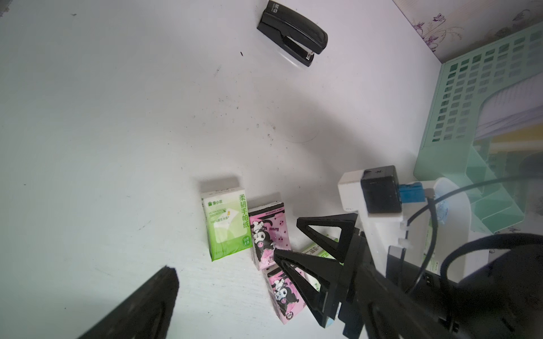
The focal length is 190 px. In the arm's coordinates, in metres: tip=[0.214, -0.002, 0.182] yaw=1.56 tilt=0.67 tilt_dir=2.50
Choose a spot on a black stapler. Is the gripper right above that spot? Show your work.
Black stapler: pixel (287, 27)
Going straight down, the gripper lands at: (216, 219)
Offset right in the picture ≈ 0.095 m
Offset up in the picture ≈ 0.249 m
Picture right, in the arm's axes = (cos(yaw), sin(yaw)) = (cos(1.56), sin(1.56)) = (0.011, 1.000)
Picture up, in the arm's axes = (-sin(yaw), cos(yaw)) = (-1.000, 0.011)
Move = offset right × picture right + offset up × picture up = 0.095 × (0.011, 1.000) + 0.249 × (-1.000, 0.011) = (-0.248, 0.098) m
New position = tip + move = (0.214, -0.002) + (-0.248, 0.098) = (-0.034, 0.096) m
Length of the move = √((-0.248)² + 0.098²) = 0.267 m
Lined up (within 0.02 m)? 0.267 ≥ 0.02, so no
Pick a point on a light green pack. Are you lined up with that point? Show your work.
Light green pack: pixel (225, 204)
Going straight down, the gripper lands at: (216, 219)
Offset right in the picture ≈ 0.010 m
Offset up in the picture ≈ 0.017 m
Picture right, in the arm's axes = (cos(yaw), sin(yaw)) = (cos(1.56), sin(1.56)) = (0.011, 1.000)
Picture up, in the arm's axes = (-sin(yaw), cos(yaw)) = (-1.000, 0.011)
Move = offset right × picture right + offset up × picture up = 0.010 × (0.011, 1.000) + 0.017 × (-1.000, 0.011) = (-0.017, 0.010) m
New position = tip + move = (0.214, -0.002) + (-0.017, 0.010) = (0.197, 0.008) m
Length of the move = √((-0.017)² + 0.010²) = 0.01972 m
Lined up (within 0.02 m)? 0.01972 < 0.02, so yes
